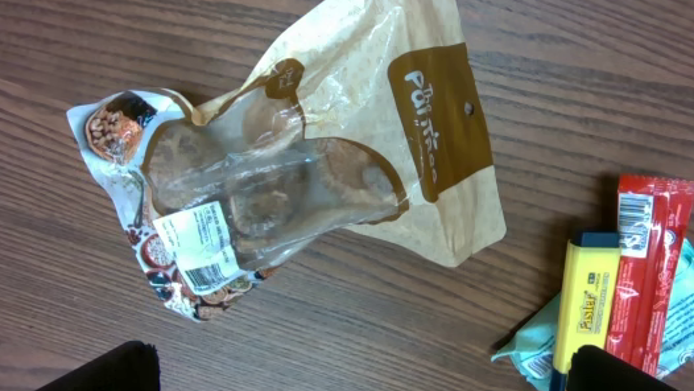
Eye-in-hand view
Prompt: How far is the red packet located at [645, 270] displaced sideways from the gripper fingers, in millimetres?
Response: Estimate: 144 millimetres right.

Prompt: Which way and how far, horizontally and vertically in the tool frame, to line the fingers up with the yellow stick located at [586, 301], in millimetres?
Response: You'd move 115 millimetres right and 66 millimetres down.

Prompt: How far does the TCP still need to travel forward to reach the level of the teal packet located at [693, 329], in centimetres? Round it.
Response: 11 centimetres.

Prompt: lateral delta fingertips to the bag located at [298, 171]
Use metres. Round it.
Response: I'd say 0.03 metres left.

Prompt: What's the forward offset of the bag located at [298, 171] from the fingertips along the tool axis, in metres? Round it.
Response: 0.13 metres.

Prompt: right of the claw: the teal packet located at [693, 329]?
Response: Yes.

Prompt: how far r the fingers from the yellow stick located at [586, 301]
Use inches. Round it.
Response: About 7 inches straight-line.

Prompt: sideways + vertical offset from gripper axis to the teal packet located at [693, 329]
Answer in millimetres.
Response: Move the gripper 175 millimetres right and 82 millimetres down.

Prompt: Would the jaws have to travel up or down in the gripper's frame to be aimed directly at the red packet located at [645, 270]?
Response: In the end effector's frame, the vertical direction toward the red packet located at [645, 270] is down.

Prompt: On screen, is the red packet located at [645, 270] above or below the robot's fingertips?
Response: In the frame, the red packet located at [645, 270] is above the robot's fingertips.

